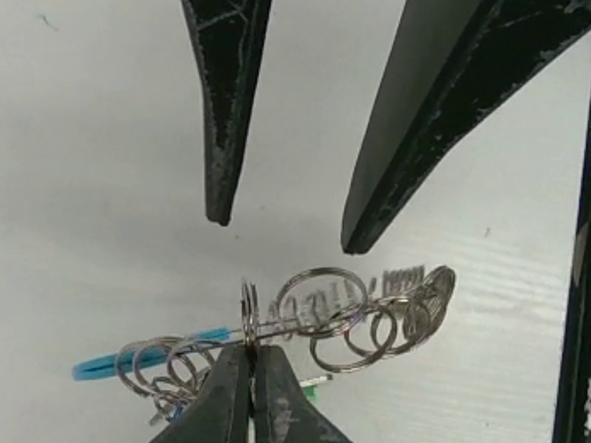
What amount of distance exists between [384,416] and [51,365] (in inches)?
6.82

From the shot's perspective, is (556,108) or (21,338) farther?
(556,108)

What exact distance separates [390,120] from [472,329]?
0.763 feet

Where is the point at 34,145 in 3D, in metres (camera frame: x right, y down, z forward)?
(-0.146, -0.042, 0.368)

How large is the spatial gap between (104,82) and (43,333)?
143 millimetres

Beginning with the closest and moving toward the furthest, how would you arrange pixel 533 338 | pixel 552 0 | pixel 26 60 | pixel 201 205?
pixel 552 0 → pixel 533 338 → pixel 201 205 → pixel 26 60

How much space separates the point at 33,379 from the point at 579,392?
0.277 meters

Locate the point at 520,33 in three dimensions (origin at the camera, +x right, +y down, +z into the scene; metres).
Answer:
(0.031, -0.026, 0.095)

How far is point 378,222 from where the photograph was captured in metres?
0.135

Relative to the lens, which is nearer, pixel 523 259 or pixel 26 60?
pixel 523 259

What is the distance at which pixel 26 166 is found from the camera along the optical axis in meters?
0.365

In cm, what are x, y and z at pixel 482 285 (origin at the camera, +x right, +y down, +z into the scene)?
(9.5, 3.3, 34.1)

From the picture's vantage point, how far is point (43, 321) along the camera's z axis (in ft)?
1.127

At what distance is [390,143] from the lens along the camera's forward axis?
12.3 centimetres

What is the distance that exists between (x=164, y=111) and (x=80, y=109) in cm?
4.8

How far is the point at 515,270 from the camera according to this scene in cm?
34.3

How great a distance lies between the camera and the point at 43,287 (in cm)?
34.8

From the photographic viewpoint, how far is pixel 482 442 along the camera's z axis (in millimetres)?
322

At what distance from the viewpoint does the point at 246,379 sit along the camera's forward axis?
117 millimetres

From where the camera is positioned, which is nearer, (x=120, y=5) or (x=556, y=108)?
(x=556, y=108)

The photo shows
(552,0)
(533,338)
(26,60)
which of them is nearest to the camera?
(552,0)

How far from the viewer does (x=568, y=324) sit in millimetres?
335

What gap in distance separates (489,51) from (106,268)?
28.6 cm
